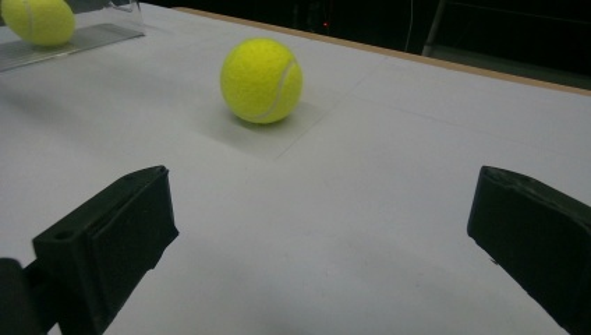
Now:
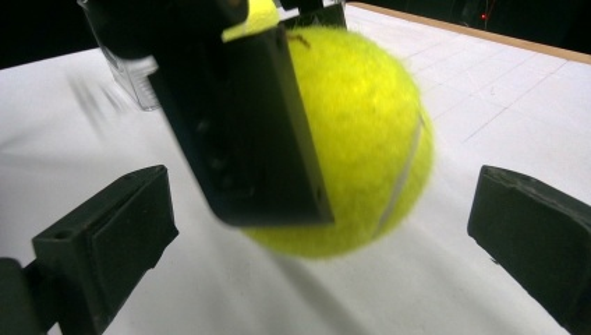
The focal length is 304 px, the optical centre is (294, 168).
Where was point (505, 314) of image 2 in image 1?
[184, 168]
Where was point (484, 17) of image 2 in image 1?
[326, 25]
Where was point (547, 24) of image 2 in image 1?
[366, 28]
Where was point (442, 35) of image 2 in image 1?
[233, 27]
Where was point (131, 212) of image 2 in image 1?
on the gripper
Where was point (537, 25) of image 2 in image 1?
[361, 29]
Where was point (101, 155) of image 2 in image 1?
out of view
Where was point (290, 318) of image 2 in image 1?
[28, 196]
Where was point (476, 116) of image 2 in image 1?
hidden
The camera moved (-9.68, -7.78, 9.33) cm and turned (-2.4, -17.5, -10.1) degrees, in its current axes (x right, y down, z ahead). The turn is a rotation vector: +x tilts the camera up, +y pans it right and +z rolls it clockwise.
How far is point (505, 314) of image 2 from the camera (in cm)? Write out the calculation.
Same point in image 1: (184, 168)
Lens distortion: small
With the camera's turn undone = (184, 168) rotated by (2.4, 17.5, 10.1) degrees = (283, 145)
Parallax in x = 283 - 505 = -222 px
Pixels from centre = 283 - 294 = -11 px
Depth = (focal length * move right - pixels from centre * move ahead) / parallax = (304 * (-9.68) - (-11) * 9.33) / (-222) = (-2942.72 - (-102.63)) / (-222) = -2840.09 / (-222) = 12.8 cm
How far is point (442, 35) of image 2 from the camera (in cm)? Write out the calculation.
Same point in image 1: (233, 27)
Lens distortion: small
With the camera's turn undone = (233, 27) rotated by (2.4, 17.5, 10.1) degrees = (353, 11)
Parallax in x = 353 - 442 = -89 px
Pixels from centre = 353 - 294 = 59 px
Depth = (focal length * move right - pixels from centre * move ahead) / parallax = (304 * (-9.68) - 59 * 9.33) / (-89) = (-2942.72 - 550.47) / (-89) = -3493.19 / (-89) = 39.2 cm
